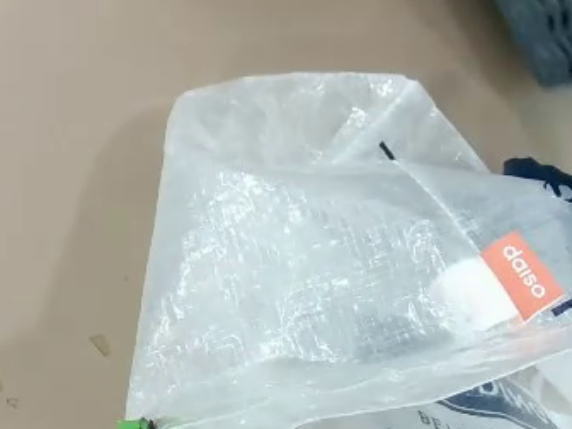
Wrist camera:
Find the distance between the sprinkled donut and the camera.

I can't see the sprinkled donut here.

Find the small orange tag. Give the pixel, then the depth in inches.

column 518, row 273, 8 inches

